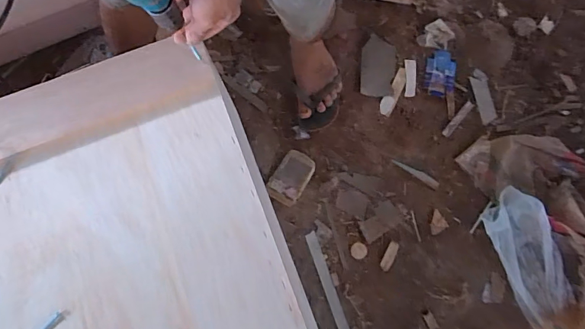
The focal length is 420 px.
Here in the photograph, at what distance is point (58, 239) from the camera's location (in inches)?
21.32

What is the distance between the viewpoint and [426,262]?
0.961m

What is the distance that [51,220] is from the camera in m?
0.546

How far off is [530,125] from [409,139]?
0.295 m

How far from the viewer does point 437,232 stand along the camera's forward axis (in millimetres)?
971

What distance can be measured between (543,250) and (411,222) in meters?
0.292

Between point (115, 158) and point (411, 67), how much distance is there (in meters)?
0.751

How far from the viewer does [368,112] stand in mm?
1012

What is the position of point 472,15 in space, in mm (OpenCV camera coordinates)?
(466, -388, 1057)

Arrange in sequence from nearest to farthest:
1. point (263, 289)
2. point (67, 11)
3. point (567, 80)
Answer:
point (263, 289) < point (67, 11) < point (567, 80)

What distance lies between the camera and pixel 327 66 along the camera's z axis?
994mm

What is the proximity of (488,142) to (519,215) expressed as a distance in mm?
178

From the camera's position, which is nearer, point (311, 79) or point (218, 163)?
point (218, 163)

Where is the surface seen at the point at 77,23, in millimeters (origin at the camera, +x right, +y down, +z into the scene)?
(-521, -344, 987)

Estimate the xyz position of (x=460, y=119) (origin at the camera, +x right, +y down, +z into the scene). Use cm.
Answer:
(40.8, -11.2, 101.1)

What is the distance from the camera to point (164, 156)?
559 millimetres

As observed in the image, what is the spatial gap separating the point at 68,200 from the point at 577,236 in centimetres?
100.0

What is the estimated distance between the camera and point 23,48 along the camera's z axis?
0.998m

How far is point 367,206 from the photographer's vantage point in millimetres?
985

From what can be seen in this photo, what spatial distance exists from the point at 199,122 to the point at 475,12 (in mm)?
849

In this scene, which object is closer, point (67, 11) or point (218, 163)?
point (218, 163)

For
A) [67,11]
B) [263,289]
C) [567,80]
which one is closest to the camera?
[263,289]
